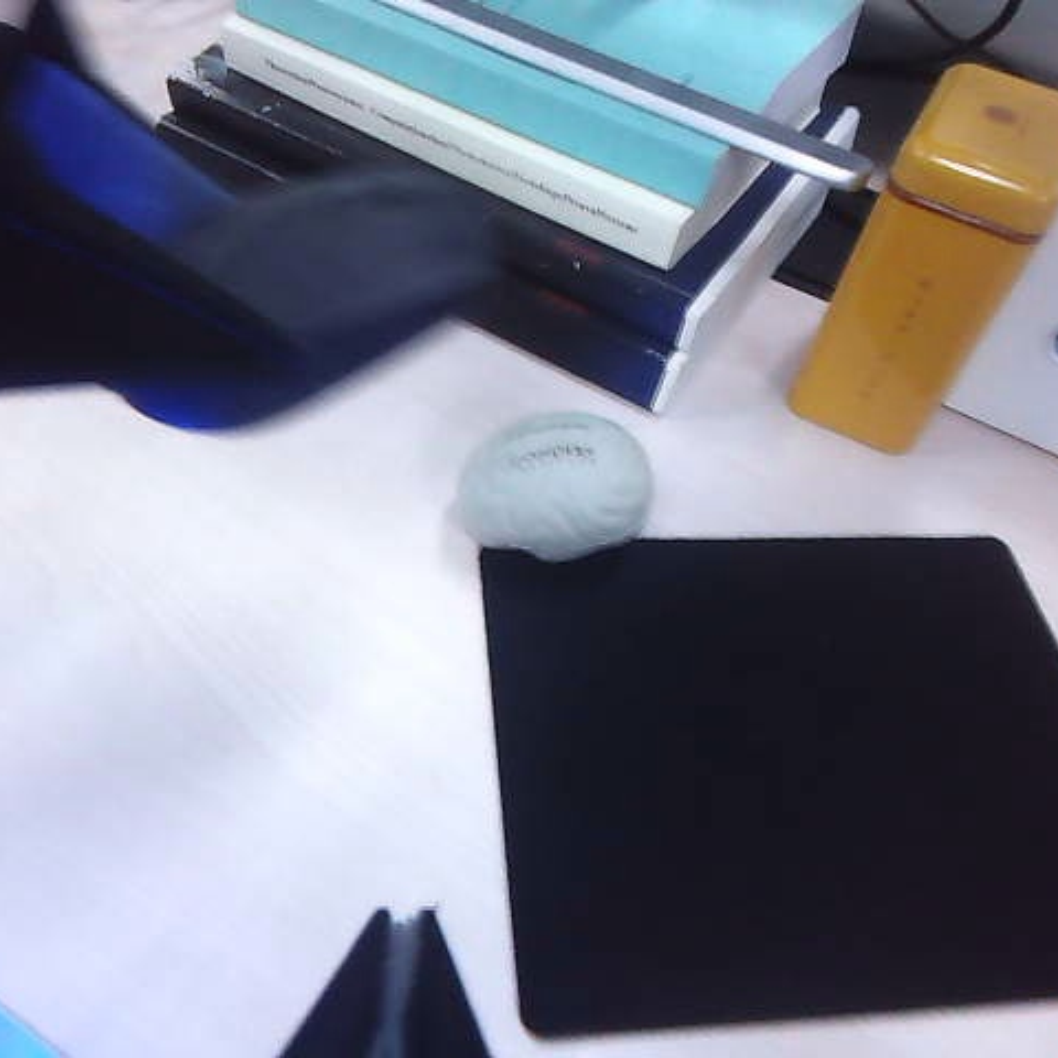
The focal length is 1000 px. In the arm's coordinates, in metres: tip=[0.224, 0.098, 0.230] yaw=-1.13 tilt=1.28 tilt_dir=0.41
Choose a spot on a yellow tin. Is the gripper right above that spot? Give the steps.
Yellow tin: pixel (935, 252)
Spot straight below the gripper: below the picture
Offset right in the picture: about 0.180 m
Offset up in the picture: about 0.298 m
Picture right, in the arm's axes = (cos(yaw), sin(yaw)) = (cos(-1.13), sin(-1.13)) = (0.427, -0.904)
Picture up, in the arm's axes = (-sin(yaw), cos(yaw)) = (0.904, 0.427)
Move = offset right * picture right + offset up * picture up = 0.180 * (0.427, -0.904) + 0.298 * (0.904, 0.427) = (0.346, -0.035) m
New position = tip + move = (0.224, 0.098) + (0.346, -0.035) = (0.570, 0.063) m
Length of the move = sqrt(0.346^2 + (-0.035)^2) = 0.348 m
Lined up (within 0.02 m)? 0.348 >= 0.02, so no
